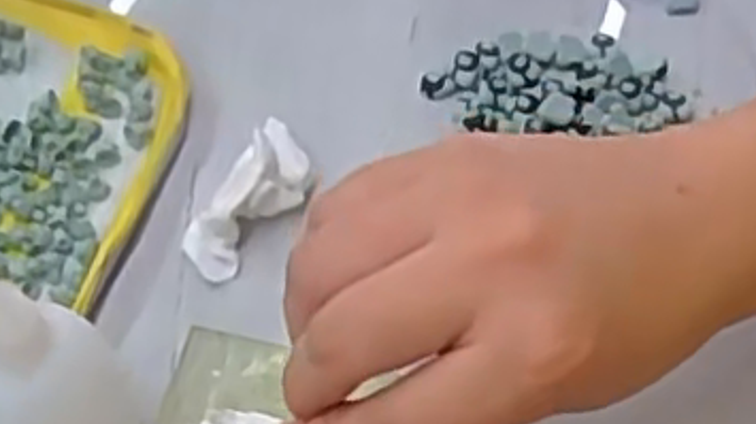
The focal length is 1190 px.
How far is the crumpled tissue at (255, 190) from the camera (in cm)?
38.8
